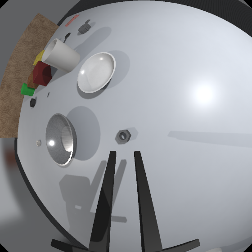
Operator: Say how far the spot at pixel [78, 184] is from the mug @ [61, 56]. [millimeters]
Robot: 308
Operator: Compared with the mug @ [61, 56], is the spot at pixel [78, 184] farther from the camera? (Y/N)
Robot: Y
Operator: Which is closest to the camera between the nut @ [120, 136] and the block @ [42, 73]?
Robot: nut
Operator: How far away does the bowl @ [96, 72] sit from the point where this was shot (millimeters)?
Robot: 200
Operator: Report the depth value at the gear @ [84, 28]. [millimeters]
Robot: 218
